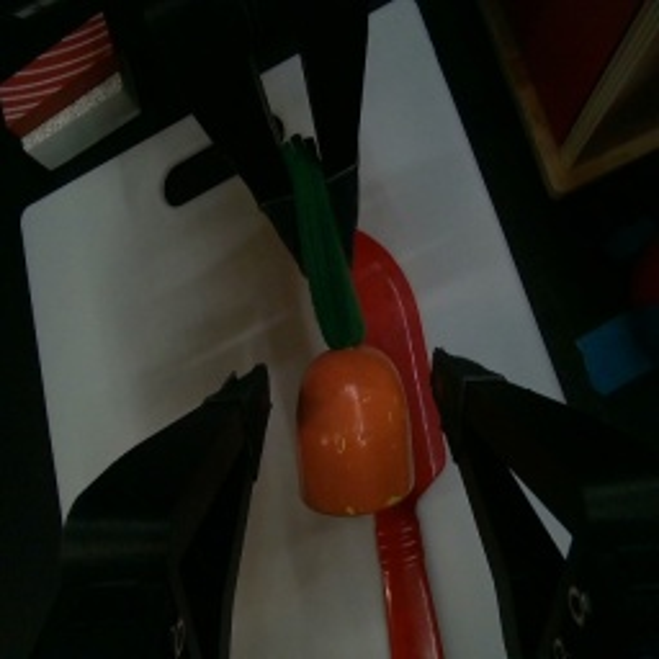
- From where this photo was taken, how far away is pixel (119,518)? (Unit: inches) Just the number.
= 2.8
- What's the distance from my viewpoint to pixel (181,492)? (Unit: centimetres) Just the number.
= 7.6
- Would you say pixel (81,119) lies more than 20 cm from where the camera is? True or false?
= True
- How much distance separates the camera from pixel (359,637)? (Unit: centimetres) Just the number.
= 19.5
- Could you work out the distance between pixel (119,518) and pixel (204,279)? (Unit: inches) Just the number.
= 7.2
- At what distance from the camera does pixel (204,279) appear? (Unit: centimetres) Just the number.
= 24.4
